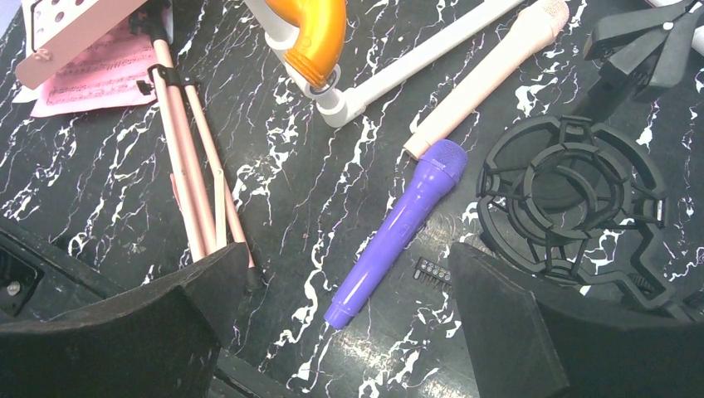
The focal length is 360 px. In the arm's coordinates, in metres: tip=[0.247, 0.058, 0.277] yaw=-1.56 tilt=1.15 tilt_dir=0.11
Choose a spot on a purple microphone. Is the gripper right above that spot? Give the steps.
Purple microphone: at (443, 161)
Where the gripper would land: (400, 280)
Error right in the picture ≈ 0.053 m
Error up in the picture ≈ 0.116 m
Picture right, in the arm's axes = (cos(yaw), sin(yaw)) = (cos(-1.56), sin(-1.56)) = (0.011, -1.000)
Picture up, in the arm's axes = (-sin(yaw), cos(yaw)) = (1.000, 0.011)
Move = error right * picture right + error up * picture up = 0.053 * (0.011, -1.000) + 0.116 * (1.000, 0.011) = (0.117, -0.052) m
Goal = tip + move = (0.247, 0.058) + (0.117, -0.052) = (0.364, 0.006) m
Distance to move = sqrt(0.117^2 + (-0.052)^2) = 0.128 m
Lined up (within 0.02 m)? 0.128 >= 0.02, so no
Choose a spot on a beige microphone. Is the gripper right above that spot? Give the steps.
Beige microphone: at (541, 20)
Where the gripper would land: (400, 280)
Error right in the picture ≈ 0.169 m
Error up in the picture ≈ 0.269 m
Picture right, in the arm's axes = (cos(yaw), sin(yaw)) = (cos(-1.56), sin(-1.56)) = (0.011, -1.000)
Picture up, in the arm's axes = (-sin(yaw), cos(yaw)) = (1.000, 0.011)
Move = error right * picture right + error up * picture up = 0.169 * (0.011, -1.000) + 0.269 * (1.000, 0.011) = (0.271, -0.166) m
Goal = tip + move = (0.247, 0.058) + (0.271, -0.166) = (0.518, -0.108) m
Distance to move = sqrt(0.271^2 + (-0.166)^2) = 0.318 m
Lined up (within 0.02 m)? 0.318 >= 0.02, so no
